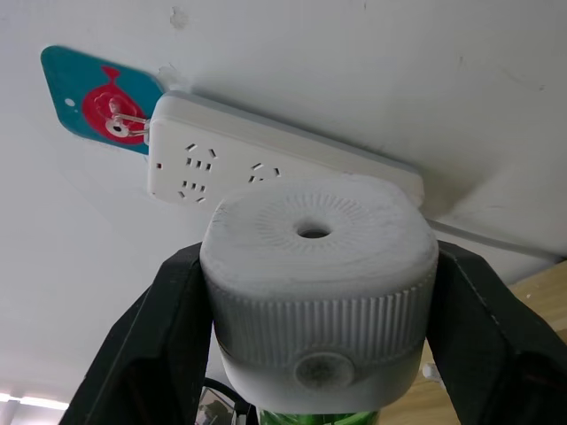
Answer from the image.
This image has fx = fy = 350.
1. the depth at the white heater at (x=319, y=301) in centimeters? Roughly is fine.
roughly 7 centimetres
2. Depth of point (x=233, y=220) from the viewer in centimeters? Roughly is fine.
roughly 9 centimetres
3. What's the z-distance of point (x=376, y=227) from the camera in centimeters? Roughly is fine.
roughly 8 centimetres
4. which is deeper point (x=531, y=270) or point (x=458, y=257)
point (x=531, y=270)
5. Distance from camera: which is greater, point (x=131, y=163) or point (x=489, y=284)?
point (x=131, y=163)
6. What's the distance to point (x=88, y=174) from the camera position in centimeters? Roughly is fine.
roughly 30 centimetres
